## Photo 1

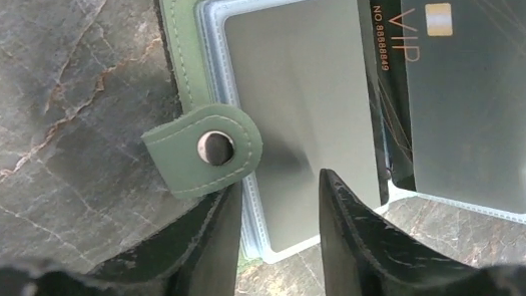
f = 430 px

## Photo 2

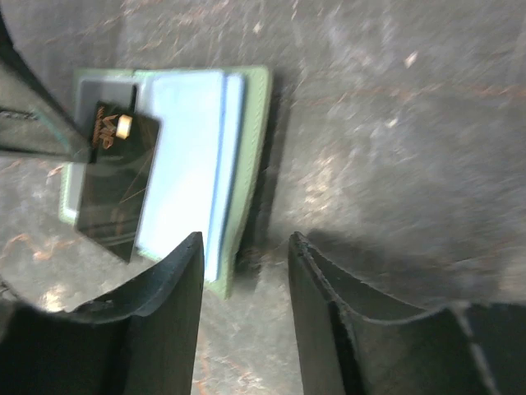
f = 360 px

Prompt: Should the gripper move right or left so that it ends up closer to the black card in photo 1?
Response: right

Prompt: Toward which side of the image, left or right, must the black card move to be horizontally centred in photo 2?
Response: right

